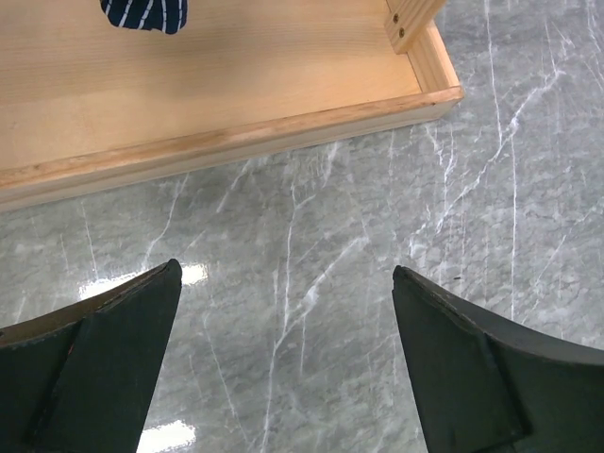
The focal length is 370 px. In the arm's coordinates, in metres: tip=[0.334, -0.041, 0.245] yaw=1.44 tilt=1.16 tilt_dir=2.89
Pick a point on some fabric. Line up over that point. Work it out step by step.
Fabric: pixel (164, 16)
Spot straight below the gripper: (235, 305)
Error right in the picture: about -0.055 m
Error up in the picture: about 0.098 m
Picture right, in the arm's axes = (cos(yaw), sin(yaw)) = (cos(1.44), sin(1.44)) = (0.130, 0.991)
Picture up, in the arm's axes = (-sin(yaw), cos(yaw)) = (-0.991, 0.130)
Move = error right * picture right + error up * picture up = -0.055 * (0.130, 0.991) + 0.098 * (-0.991, 0.130) = (-0.104, -0.042) m
New position = tip + move = (0.334, -0.041) + (-0.104, -0.042) = (0.230, -0.083) m
Length of the move = sqrt((-0.104)^2 + (-0.042)^2) = 0.112 m
Lined up already (within 0.02 m)? 0.112 >= 0.02, so no
